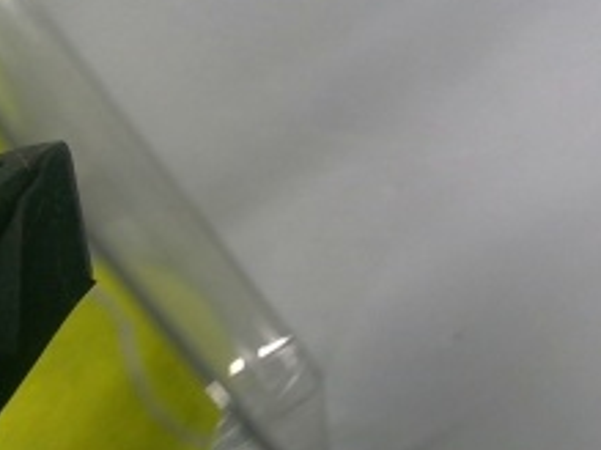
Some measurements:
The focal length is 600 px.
Estimate the distance that separates the tennis ball at (94, 410) and the spot at pixel (209, 152). Roughly is fine. -> about 8 cm
Distance from camera to the tennis ball at (94, 410): does it exceed 20 cm? Answer yes or no. -> no
The spot at pixel (209, 152) — depth? Roughly is fine. -> about 18 cm
What's the z-distance of the spot at pixel (37, 61) from the camera? Roughly is fine. -> about 18 cm
